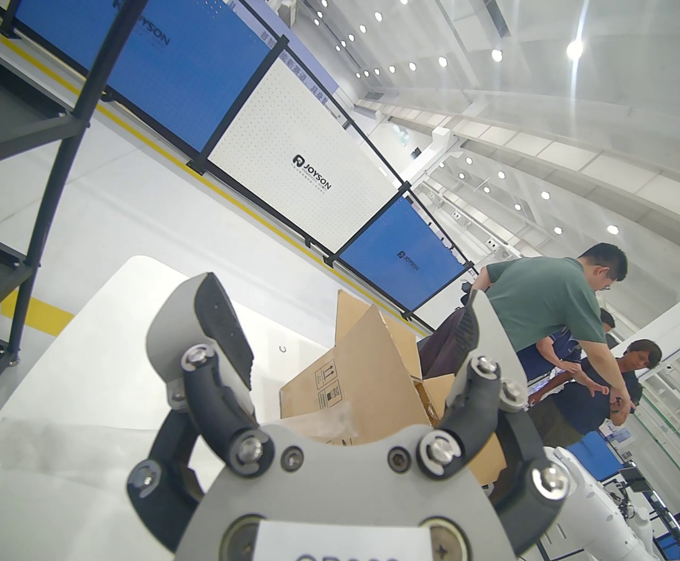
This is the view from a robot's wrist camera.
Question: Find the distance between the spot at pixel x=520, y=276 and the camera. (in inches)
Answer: About 53.8 inches

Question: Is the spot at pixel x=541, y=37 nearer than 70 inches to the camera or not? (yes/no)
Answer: No

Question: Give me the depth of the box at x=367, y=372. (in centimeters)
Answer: About 35.6 centimeters

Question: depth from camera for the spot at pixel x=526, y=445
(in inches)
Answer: About 2.7 inches

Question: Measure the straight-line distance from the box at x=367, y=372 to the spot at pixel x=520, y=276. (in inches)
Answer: About 54.2 inches

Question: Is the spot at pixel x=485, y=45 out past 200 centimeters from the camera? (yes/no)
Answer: Yes

